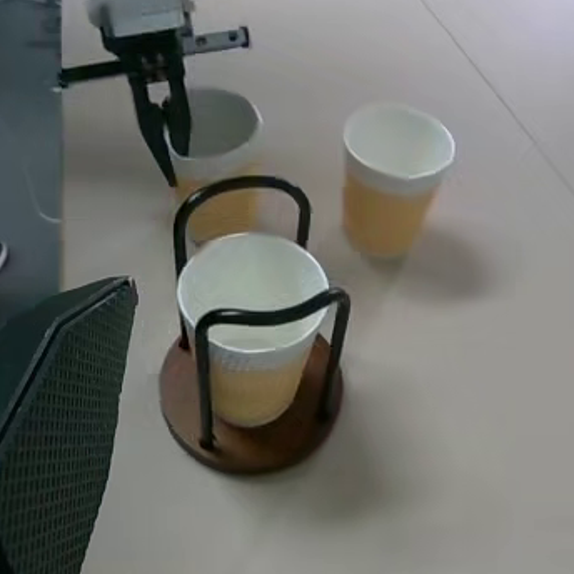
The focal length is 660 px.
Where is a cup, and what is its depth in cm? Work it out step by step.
Location: (399, 147)
Endpoints: (399, 105), (399, 256)
Span in pixels = 256 − 105 = 151 px
Actual span ≈ 10.1 cm
Distance = focal length × actual span ÷ span in pixels = 660 × 10.1 ÷ 151 = 44.1 cm
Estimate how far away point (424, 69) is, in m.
0.62
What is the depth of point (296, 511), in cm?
32.9
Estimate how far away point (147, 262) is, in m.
0.43
